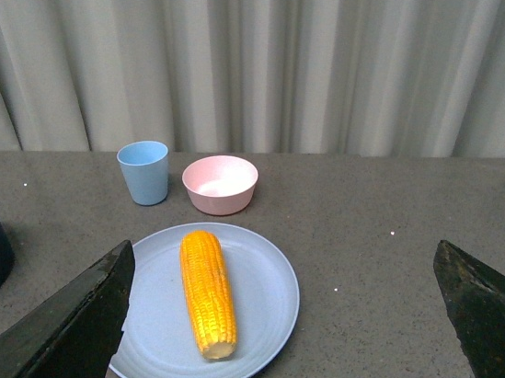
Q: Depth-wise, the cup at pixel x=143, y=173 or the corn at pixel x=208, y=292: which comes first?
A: corn
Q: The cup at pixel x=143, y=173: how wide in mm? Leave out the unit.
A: 68
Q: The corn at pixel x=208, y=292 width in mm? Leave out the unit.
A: 47
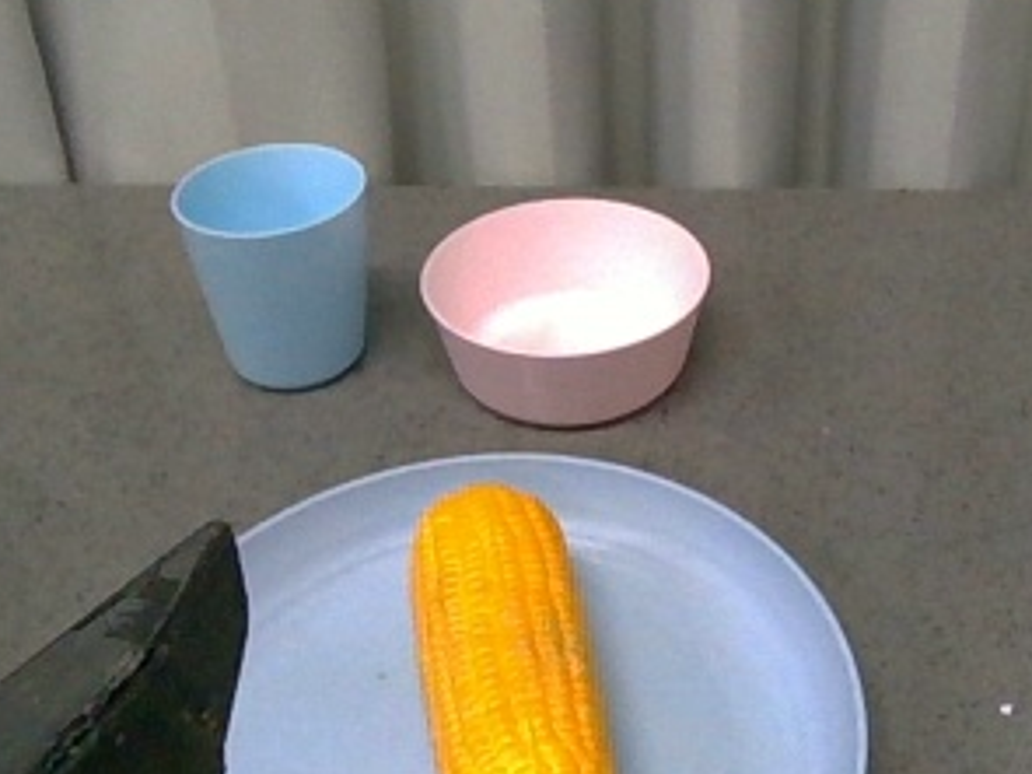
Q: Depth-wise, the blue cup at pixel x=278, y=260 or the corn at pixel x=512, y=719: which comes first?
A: corn
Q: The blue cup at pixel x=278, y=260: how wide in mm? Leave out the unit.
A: 67
